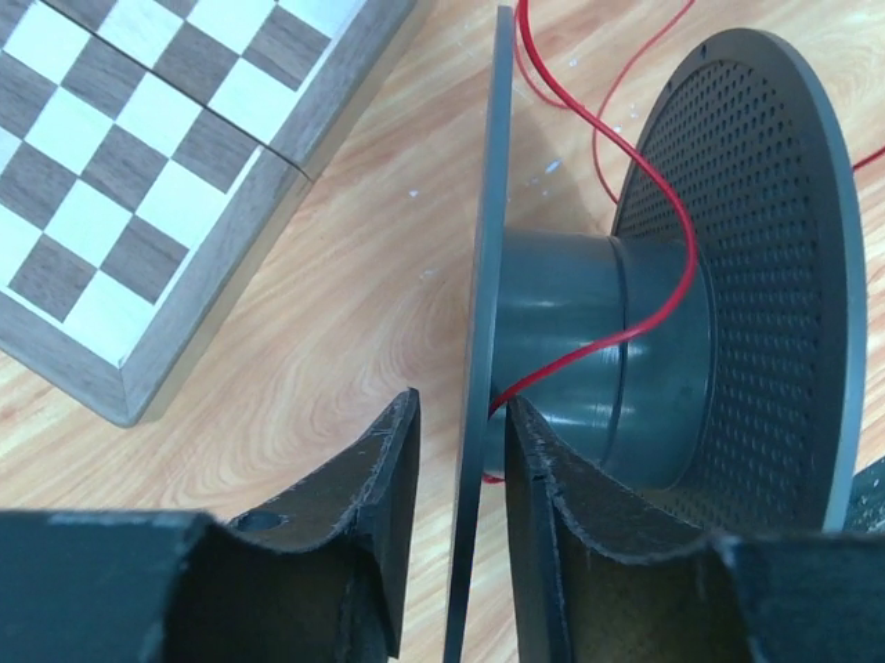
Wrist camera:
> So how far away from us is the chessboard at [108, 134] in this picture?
27.0 centimetres
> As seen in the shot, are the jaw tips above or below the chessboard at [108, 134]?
below
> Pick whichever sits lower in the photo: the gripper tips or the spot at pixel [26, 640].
the spot at pixel [26, 640]
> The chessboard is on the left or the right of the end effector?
left
